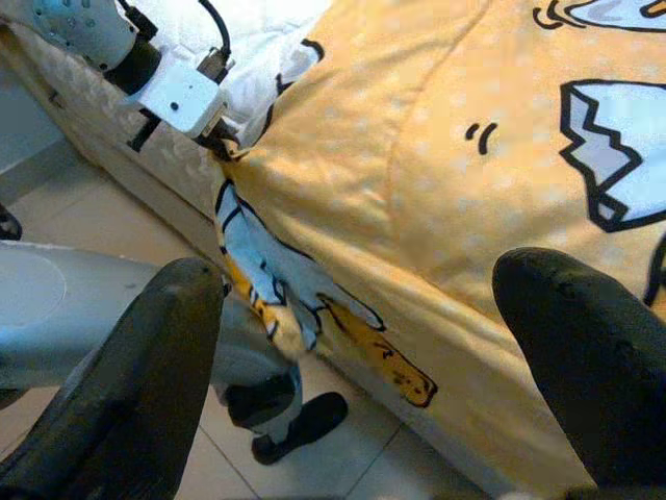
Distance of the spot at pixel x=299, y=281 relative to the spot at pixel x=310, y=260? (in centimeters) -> 5.1 cm.
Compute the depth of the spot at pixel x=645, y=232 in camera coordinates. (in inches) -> 8.9 in.
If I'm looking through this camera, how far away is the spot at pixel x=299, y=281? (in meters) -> 0.442 m.
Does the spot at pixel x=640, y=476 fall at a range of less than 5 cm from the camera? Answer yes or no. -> No.
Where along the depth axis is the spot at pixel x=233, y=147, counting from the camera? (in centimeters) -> 41.8 cm.
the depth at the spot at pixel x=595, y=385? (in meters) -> 0.070 m.
